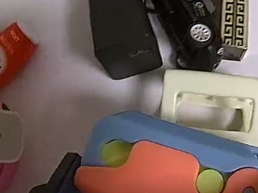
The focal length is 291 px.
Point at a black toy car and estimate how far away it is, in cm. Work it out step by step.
Location: (182, 12)
Opposite edges: (161, 25), (205, 3)
Size in pixels = √((205 - 161)² + (25 - 3)²) = 49 px
Physical size ≈ 2.6 cm
Depth = focal length · physical size / size in pixels = 291 · 2.6 / 49 = 15.4 cm
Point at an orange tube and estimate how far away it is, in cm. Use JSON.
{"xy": [3, 59], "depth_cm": 15.6}
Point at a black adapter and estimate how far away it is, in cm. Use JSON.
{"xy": [121, 21], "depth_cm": 13.3}
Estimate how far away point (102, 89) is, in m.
0.168
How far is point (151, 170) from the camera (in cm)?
10.0
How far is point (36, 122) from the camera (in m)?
0.165
